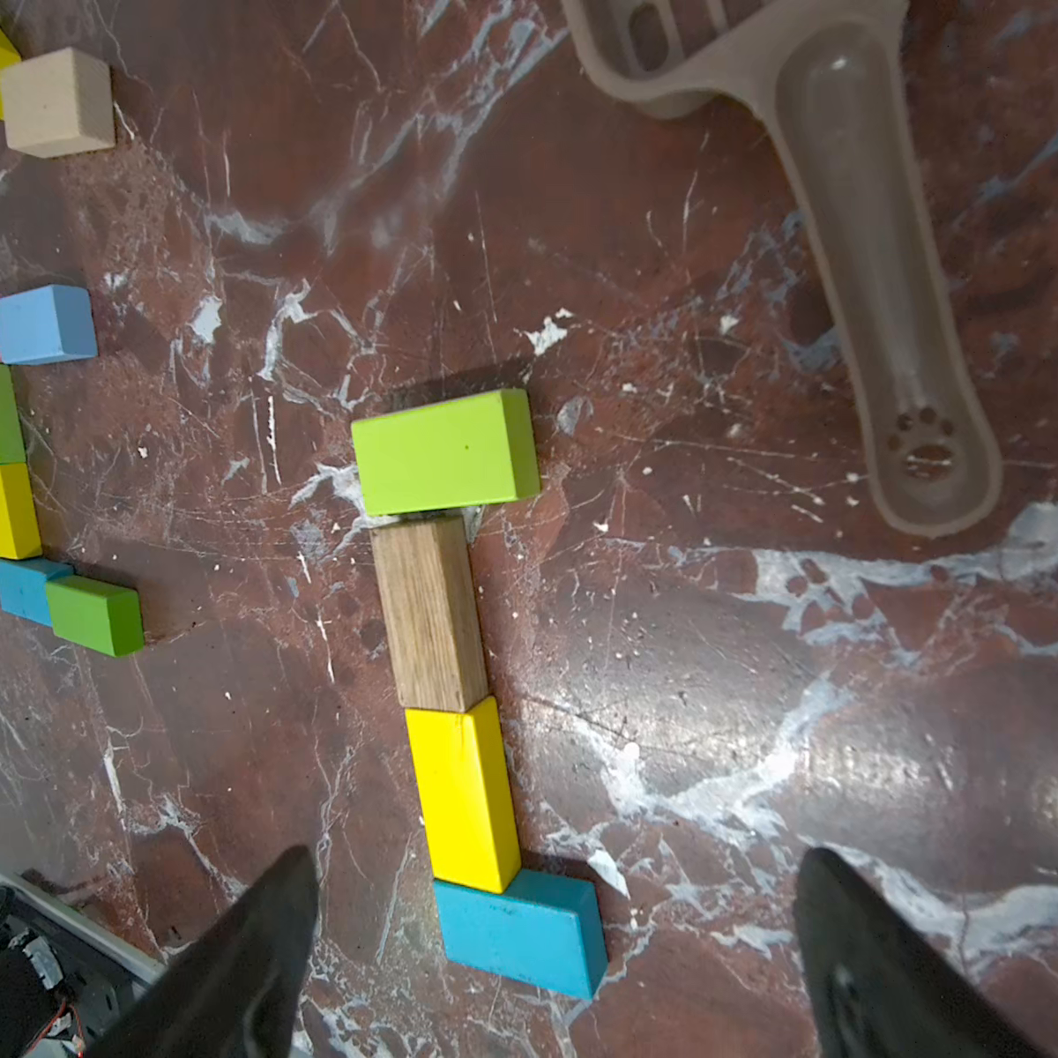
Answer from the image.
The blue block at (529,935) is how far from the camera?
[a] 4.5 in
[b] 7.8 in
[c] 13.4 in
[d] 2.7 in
b
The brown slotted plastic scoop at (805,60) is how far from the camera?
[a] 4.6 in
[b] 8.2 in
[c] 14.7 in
a
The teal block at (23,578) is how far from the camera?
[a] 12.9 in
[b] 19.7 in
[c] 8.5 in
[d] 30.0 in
a
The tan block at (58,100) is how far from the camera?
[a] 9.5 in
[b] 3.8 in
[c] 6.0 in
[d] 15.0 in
a
